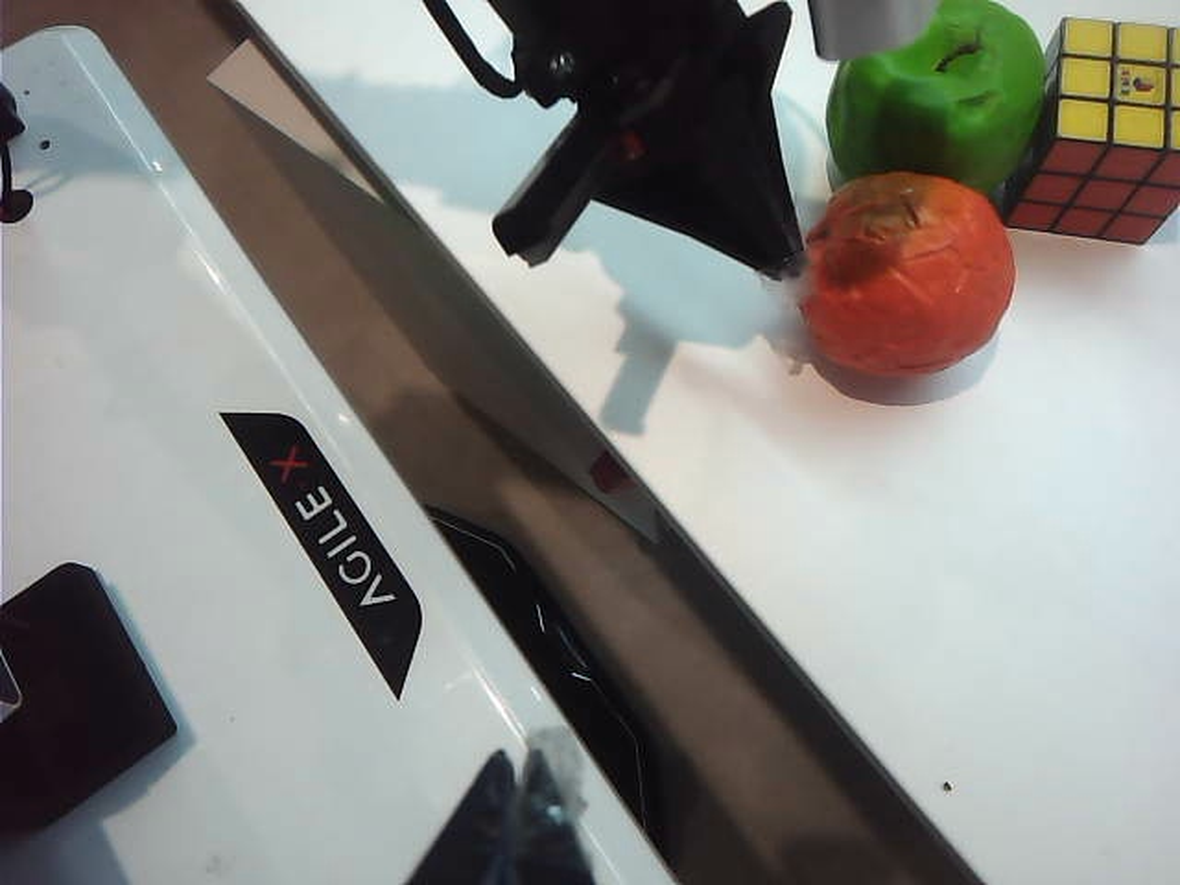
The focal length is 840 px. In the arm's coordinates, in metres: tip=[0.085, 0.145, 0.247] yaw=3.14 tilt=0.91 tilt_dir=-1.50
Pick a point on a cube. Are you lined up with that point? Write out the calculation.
Cube: at (1096, 176)
Where the gripper would land if lowered vertically: (673, 755)
Error right in the image ≈ 0.175 m
Error up in the image ≈ 0.208 m
Image right, in the arm's axes = (cos(yaw), sin(yaw)) = (cos(3.14), sin(3.14)) = (-1.000, 0.002)
Image up, in the arm's axes = (-sin(yaw), cos(yaw)) = (-0.002, -1.000)
Move = error right × image right + error up × image up = 0.175 × (-1.000, 0.002) + 0.208 × (-0.002, -1.000) = (-0.175, -0.208) m
Target = tip + move = (0.085, 0.145) + (-0.175, -0.208) = (-0.090, -0.063) m
Length of the move = √((-0.175)² + (-0.208)²) = 0.272 m
Lined up (within 0.02 m)? 0.272 ≥ 0.02, so no
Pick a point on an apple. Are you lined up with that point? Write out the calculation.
Apple: at (948, 102)
Where the gripper would land if lowered vertically: (673, 755)
Error right in the image ≈ 0.115 m
Error up in the image ≈ 0.219 m
Image right, in the arm's axes = (cos(yaw), sin(yaw)) = (cos(3.14), sin(3.14)) = (-1.000, 0.002)
Image up, in the arm's axes = (-sin(yaw), cos(yaw)) = (-0.002, -1.000)
Move = error right × image right + error up × image up = 0.115 × (-1.000, 0.002) + 0.219 × (-0.002, -1.000) = (-0.115, -0.219) m
Target = tip + move = (0.085, 0.145) + (-0.115, -0.219) = (-0.030, -0.074) m
Length of the move = √((-0.115)² + (-0.219)²) = 0.247 m
Lined up (within 0.02 m)? 0.247 ≥ 0.02, so no
